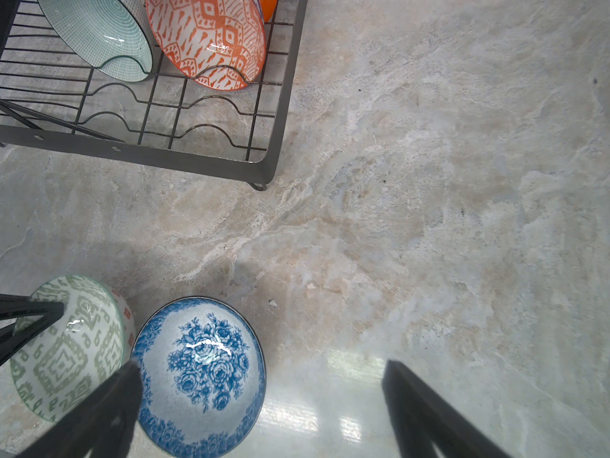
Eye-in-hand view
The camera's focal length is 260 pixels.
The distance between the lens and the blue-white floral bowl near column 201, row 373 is 24 centimeters.
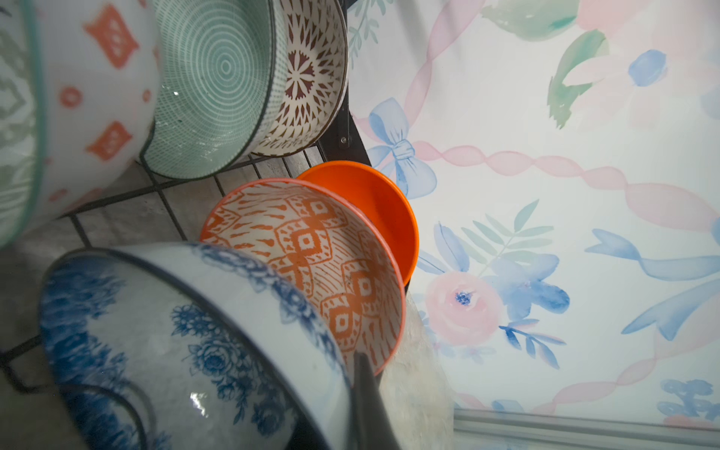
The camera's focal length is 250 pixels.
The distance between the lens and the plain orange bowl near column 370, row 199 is 19 centimeters.
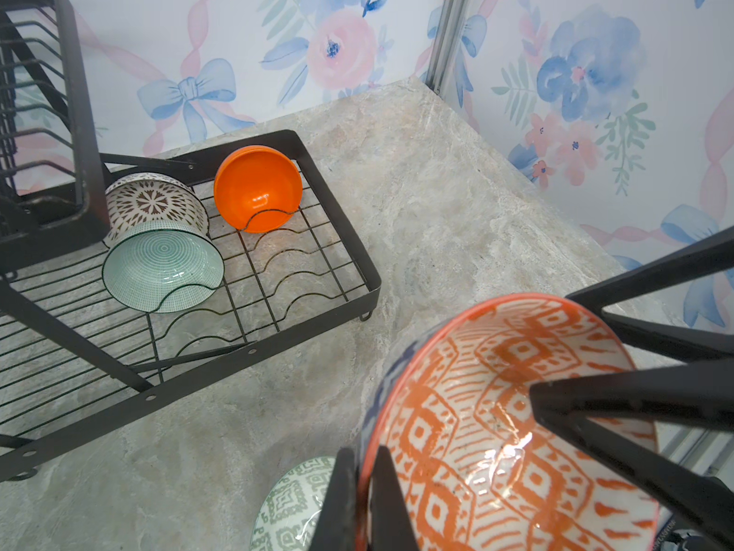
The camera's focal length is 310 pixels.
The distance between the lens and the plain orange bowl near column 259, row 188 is 43 centimeters.
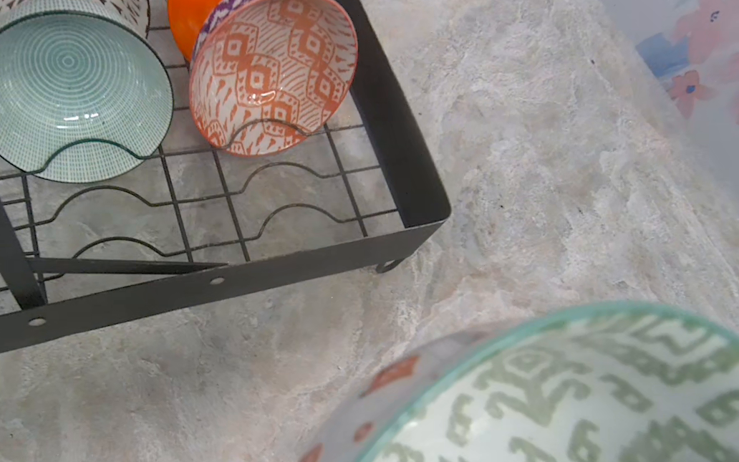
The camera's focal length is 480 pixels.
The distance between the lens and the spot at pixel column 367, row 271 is 37 centimeters.
